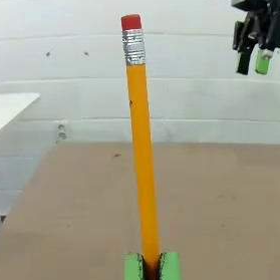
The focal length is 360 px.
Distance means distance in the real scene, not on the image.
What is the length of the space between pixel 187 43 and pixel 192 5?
16.9 centimetres

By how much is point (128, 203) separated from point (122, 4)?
116.6 centimetres

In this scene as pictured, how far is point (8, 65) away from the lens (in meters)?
1.576

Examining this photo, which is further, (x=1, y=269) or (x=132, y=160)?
(x=132, y=160)

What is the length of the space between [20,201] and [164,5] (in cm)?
119.1

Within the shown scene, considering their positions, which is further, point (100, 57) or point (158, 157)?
point (100, 57)

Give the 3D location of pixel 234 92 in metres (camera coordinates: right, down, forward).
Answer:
(0.426, -0.223, 1.606)

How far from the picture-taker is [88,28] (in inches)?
59.62

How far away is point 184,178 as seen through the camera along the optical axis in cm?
59.4

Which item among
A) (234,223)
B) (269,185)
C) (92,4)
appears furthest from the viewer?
(92,4)

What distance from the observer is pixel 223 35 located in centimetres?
151.2

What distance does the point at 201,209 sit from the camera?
0.506 meters

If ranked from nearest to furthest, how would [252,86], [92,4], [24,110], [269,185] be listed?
[269,185]
[24,110]
[92,4]
[252,86]

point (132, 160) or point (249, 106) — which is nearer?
point (132, 160)

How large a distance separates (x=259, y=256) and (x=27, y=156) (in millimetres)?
1527

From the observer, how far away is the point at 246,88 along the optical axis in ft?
5.238

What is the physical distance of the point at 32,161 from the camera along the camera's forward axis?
177.2cm

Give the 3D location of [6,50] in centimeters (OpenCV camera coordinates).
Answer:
(-60.1, -41.5, 154.7)

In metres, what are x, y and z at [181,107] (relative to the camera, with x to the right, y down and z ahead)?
(0.191, -0.148, 1.645)

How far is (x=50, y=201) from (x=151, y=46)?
1.144m

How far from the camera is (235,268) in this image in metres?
0.386

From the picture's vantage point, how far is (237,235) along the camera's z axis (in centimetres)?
44.5

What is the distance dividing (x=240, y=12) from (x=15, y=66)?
1022 mm
